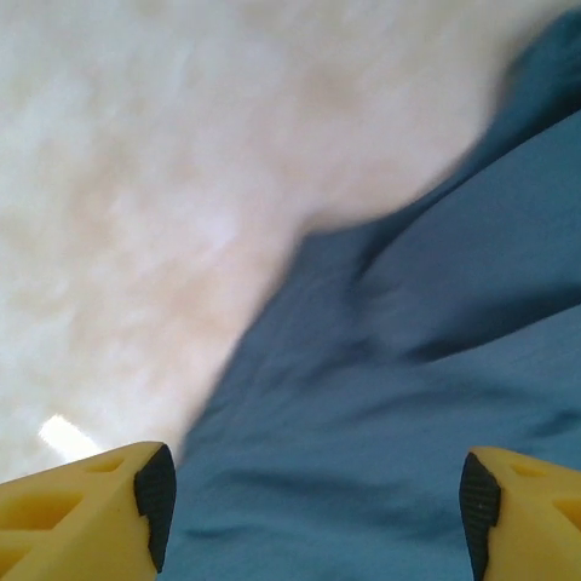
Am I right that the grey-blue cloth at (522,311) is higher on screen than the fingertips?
Yes

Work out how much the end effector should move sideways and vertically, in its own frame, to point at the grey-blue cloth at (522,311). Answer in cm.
Right: 10.6cm, down: 4.4cm

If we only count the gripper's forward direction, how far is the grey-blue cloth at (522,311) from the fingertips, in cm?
About 14.9cm

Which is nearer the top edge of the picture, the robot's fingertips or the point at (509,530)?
The robot's fingertips

